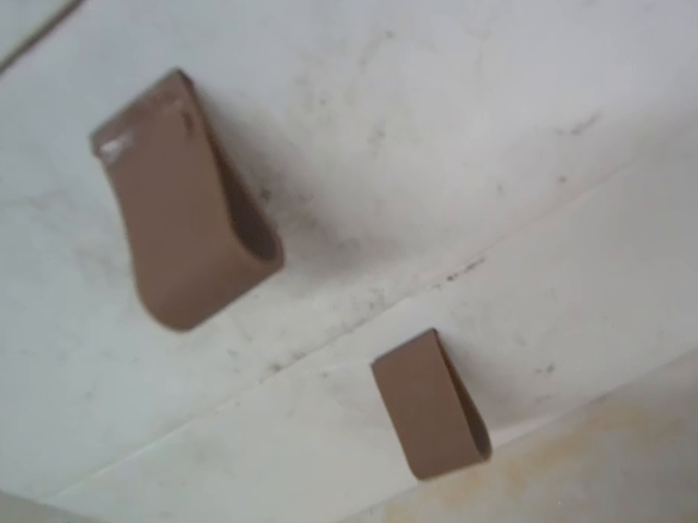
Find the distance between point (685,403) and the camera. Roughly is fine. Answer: 13 centimeters
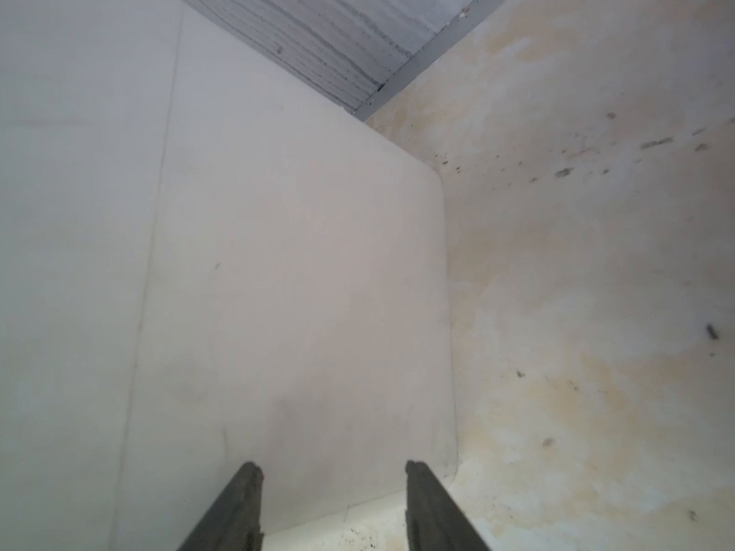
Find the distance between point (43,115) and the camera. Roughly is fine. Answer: 7 centimeters
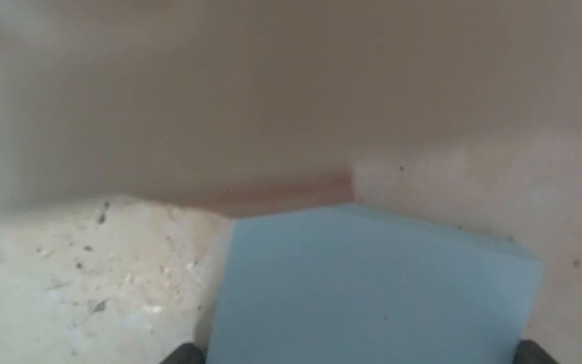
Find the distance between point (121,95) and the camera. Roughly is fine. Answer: 9 centimeters
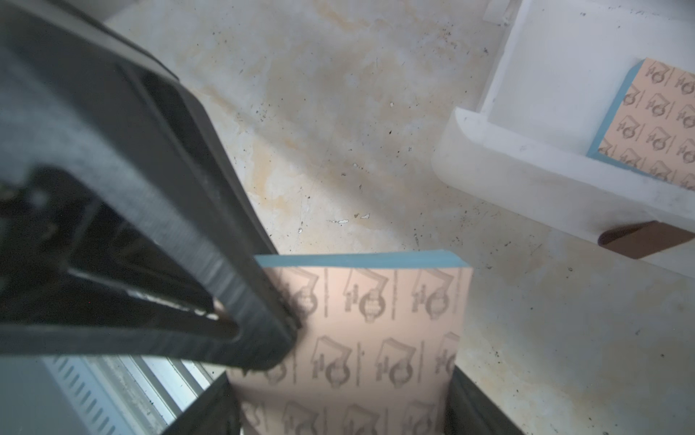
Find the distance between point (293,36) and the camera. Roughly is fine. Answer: 26 centimeters
